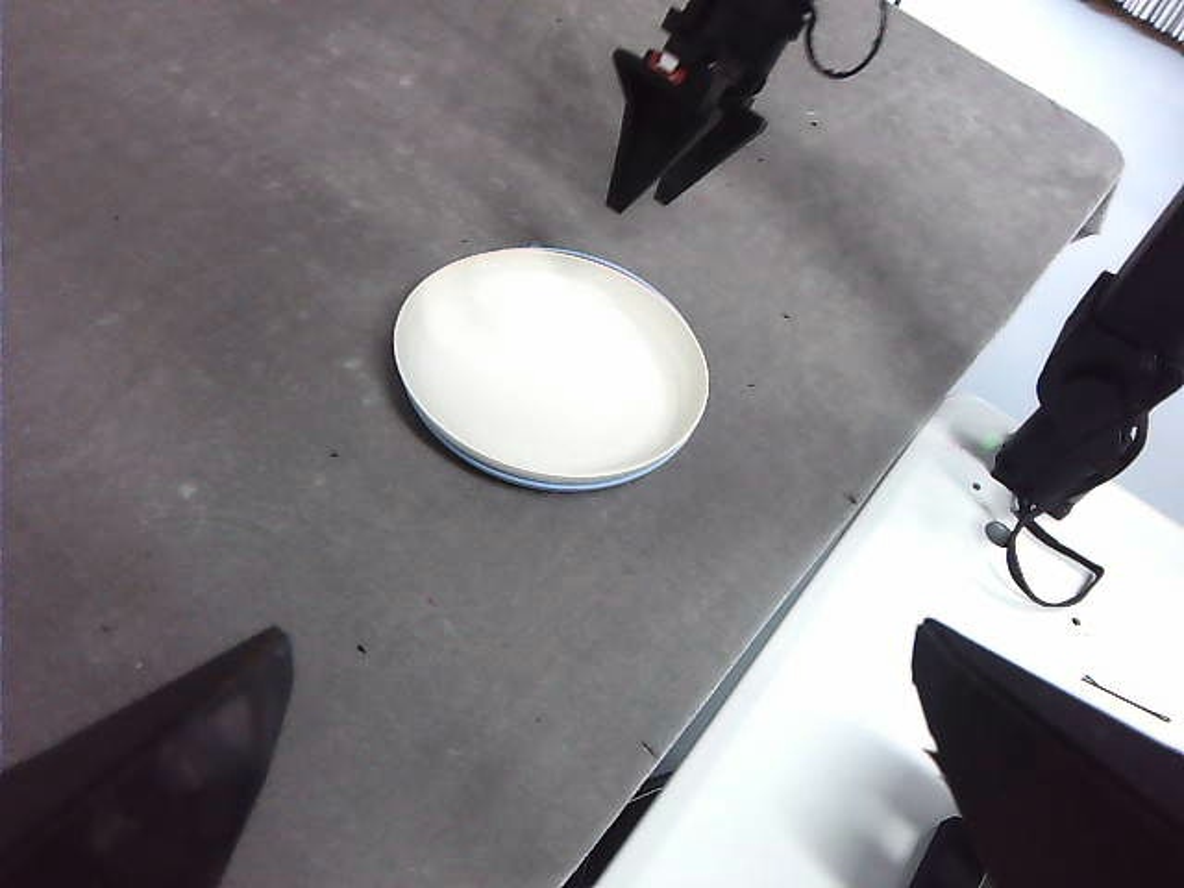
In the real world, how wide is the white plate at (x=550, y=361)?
20.2cm
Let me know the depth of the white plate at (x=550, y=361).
56.0cm
